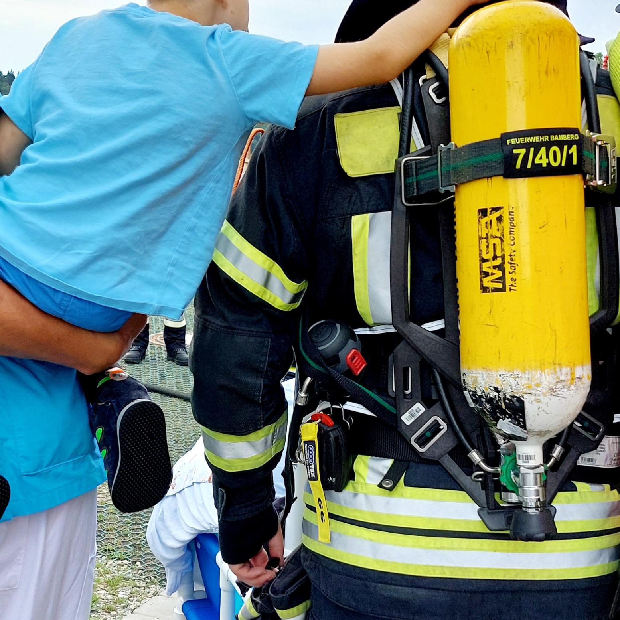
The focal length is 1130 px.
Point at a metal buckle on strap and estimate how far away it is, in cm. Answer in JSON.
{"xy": [439, 173], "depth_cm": 146.5}
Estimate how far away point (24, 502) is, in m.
1.647
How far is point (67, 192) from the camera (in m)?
1.576
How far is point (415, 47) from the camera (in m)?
1.541
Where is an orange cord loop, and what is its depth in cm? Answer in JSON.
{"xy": [245, 156], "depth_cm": 194.6}
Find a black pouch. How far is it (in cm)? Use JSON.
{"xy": [332, 452], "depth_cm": 157.0}
